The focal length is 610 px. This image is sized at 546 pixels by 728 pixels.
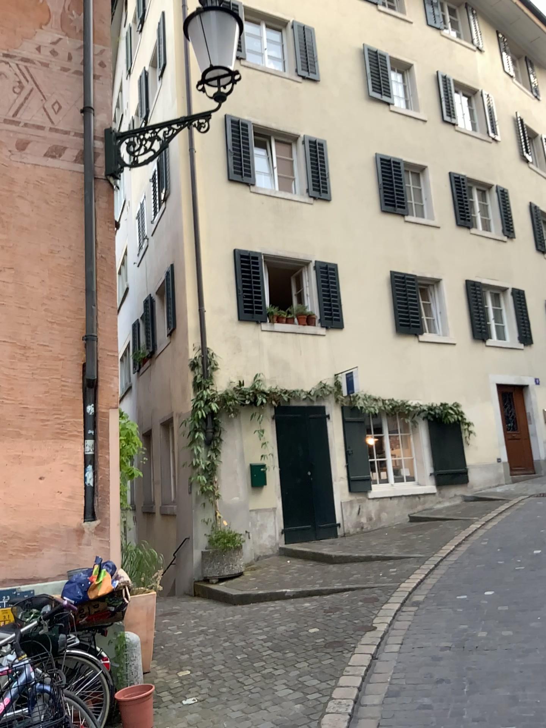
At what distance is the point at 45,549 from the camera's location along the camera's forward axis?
164 inches

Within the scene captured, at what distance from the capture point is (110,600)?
3.94 meters

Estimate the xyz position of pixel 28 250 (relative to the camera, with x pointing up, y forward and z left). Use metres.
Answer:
(0.82, 4.51, 1.81)

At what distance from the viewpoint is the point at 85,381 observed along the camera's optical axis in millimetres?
4547

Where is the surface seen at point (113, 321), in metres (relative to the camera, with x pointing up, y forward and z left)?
(0.31, 4.71, 1.24)

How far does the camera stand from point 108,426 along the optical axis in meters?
4.48

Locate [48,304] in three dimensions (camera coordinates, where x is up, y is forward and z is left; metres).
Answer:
(0.42, 4.49, 1.66)

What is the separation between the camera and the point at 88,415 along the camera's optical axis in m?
4.50

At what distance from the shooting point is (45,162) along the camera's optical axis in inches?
188

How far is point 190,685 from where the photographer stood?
4469 millimetres

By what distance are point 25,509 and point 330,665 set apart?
2.47 meters

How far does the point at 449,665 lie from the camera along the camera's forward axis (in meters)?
4.31

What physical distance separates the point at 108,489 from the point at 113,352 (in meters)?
1.02

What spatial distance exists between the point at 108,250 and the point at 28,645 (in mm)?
2839

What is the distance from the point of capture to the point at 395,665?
4410 millimetres
